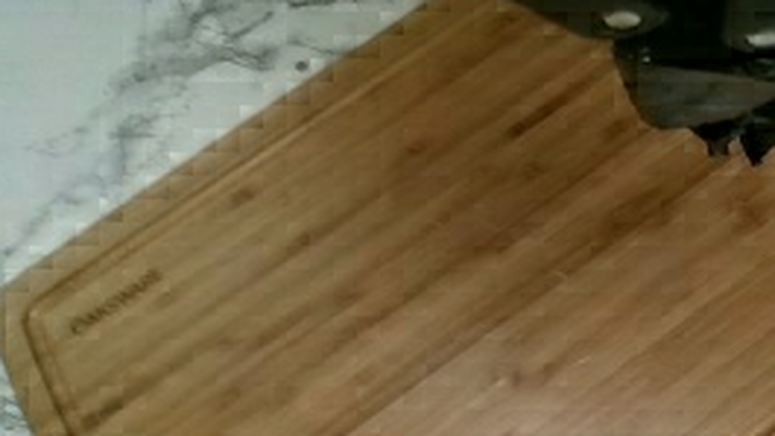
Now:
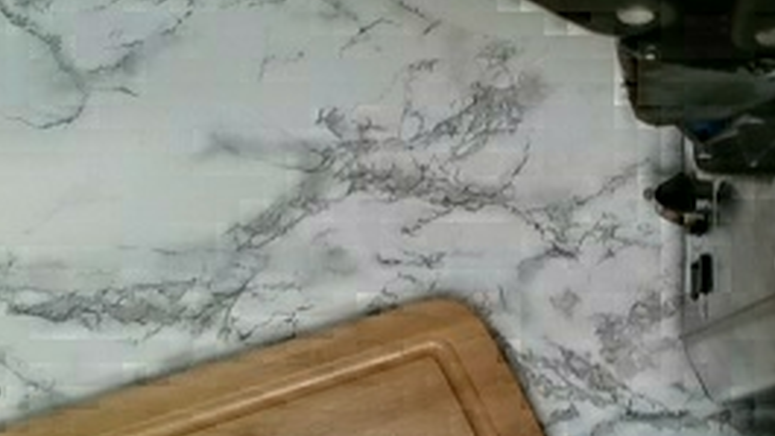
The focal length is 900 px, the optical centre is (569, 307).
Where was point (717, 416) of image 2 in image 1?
out of view
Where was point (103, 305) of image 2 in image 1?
out of view
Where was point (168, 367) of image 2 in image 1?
[421, 8]
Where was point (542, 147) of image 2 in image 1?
out of view
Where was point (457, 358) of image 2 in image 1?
out of view
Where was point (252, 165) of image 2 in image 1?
out of view
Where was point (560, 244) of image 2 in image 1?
out of view
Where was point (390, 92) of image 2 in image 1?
out of view
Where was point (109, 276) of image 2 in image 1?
out of view
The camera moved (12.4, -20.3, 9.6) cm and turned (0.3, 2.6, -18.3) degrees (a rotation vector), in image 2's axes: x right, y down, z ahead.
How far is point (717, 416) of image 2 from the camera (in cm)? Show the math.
In image 1: out of view, so can't triangulate
Depth ≈ 40.6 cm
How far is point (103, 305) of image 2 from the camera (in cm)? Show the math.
In image 1: out of view, so can't triangulate
Depth ≈ 38.6 cm
